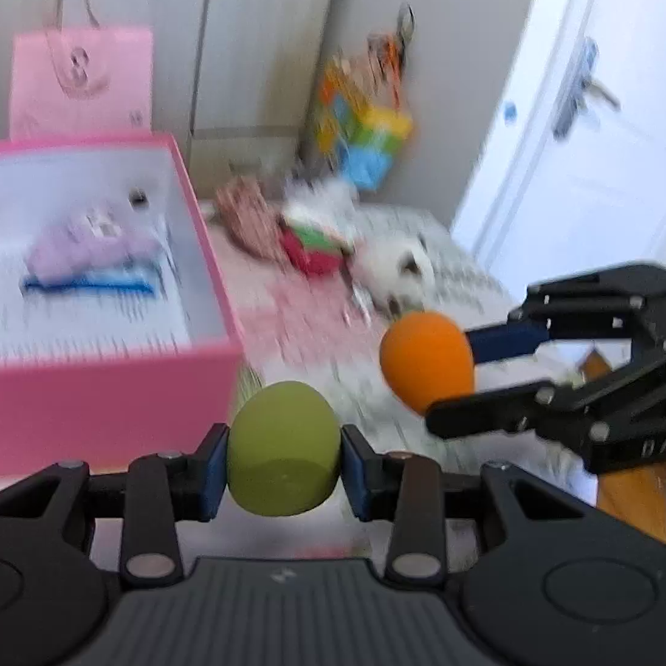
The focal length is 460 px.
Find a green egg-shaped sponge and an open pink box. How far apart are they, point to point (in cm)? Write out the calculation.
Green egg-shaped sponge: at (283, 448), depth ≈ 13.3 cm
Open pink box: at (57, 392), depth ≈ 20.1 cm
Offset in the image plane ≈ 10.9 cm
Depth offset = 20.1 - 13.3 = 6.8 cm
Total distance = √(offset in the image plane² + depth offset²) = √(10.9² + 6.8²) = 12.8 cm
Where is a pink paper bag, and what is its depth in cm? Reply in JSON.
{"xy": [81, 85], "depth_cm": 80.4}
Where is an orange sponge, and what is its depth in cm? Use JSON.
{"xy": [428, 358], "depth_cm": 18.5}
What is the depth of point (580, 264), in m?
1.06
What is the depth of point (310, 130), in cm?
126.0
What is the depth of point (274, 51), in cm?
106.9
